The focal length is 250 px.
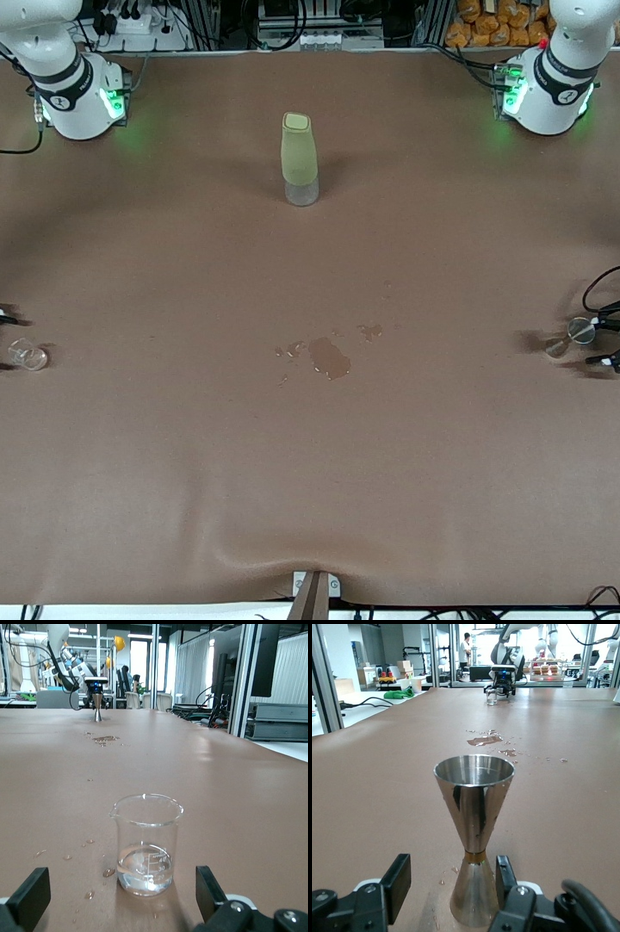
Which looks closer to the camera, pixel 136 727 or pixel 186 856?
pixel 186 856

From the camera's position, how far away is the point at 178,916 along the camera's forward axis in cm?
16.4

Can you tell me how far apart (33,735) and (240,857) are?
705 mm

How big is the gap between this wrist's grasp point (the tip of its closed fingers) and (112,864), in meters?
0.049

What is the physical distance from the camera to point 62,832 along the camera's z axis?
24.9 centimetres

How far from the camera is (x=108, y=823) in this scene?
0.888 feet

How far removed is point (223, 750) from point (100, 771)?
0.339m

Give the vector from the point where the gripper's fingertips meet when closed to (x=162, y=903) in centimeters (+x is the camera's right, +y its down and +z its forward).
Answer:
(2.6, 2.8, 1.0)

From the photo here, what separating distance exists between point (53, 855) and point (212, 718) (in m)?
0.996

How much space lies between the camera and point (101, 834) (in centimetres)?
25.0

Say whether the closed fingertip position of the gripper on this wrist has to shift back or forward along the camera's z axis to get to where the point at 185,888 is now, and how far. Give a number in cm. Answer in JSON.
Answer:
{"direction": "forward", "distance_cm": 2.5}

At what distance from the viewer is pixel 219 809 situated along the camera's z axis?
0.317 metres

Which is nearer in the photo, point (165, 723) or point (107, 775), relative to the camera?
point (107, 775)

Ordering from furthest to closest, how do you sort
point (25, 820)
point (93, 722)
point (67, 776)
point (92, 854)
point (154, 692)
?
1. point (154, 692)
2. point (93, 722)
3. point (67, 776)
4. point (25, 820)
5. point (92, 854)

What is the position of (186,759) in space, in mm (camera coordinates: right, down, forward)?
(70, -39, 538)

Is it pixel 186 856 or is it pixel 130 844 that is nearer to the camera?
pixel 130 844

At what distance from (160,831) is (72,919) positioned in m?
0.079

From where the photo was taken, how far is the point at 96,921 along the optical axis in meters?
0.155

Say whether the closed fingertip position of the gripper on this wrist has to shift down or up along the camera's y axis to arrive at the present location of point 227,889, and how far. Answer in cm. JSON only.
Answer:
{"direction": "down", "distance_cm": 2.4}

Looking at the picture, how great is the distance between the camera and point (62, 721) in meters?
1.043

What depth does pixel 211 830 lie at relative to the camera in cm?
26.8

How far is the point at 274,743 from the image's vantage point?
82.5cm

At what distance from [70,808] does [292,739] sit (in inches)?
32.24

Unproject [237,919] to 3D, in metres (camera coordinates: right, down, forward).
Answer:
(0.032, 0.055, 0.097)

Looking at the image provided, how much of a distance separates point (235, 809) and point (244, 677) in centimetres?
53.8

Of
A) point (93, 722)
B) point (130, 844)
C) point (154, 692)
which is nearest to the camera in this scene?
point (130, 844)

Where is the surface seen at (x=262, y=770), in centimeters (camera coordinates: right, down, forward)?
(21.1, -1.6, 49.2)
